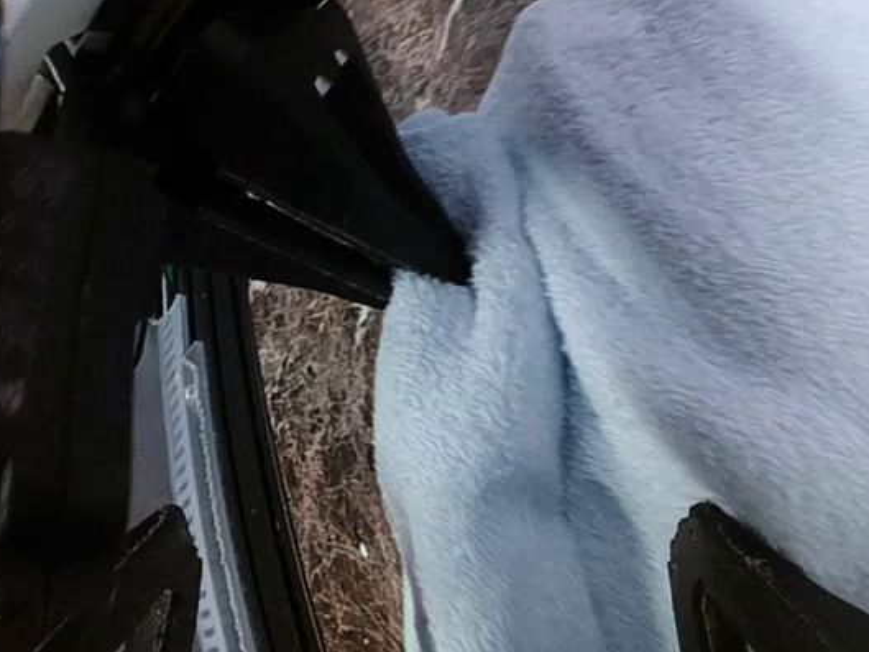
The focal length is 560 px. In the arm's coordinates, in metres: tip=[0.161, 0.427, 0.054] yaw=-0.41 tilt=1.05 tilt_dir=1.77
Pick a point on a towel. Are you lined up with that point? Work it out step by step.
Towel: at (705, 181)
Going straight down, the gripper lands at: (458, 542)
Gap right in the image ≈ 0.048 m
Gap up in the image ≈ 0.068 m
Image right, in the arm's axes = (cos(yaw), sin(yaw)) = (cos(-0.41), sin(-0.41)) = (0.917, -0.399)
Image up, in the arm's axes = (-sin(yaw), cos(yaw)) = (0.399, 0.917)
Move = gap right × image right + gap up × image up = 0.048 × (0.917, -0.399) + 0.068 × (0.399, 0.917) = (0.071, 0.043) m
Goal = tip + move = (0.161, 0.427) + (0.071, 0.043) = (0.232, 0.470) m
Length of the move = √(0.071² + 0.043²) = 0.083 m
Lined up (within 0.02 m)? 0.083 ≥ 0.02, so no
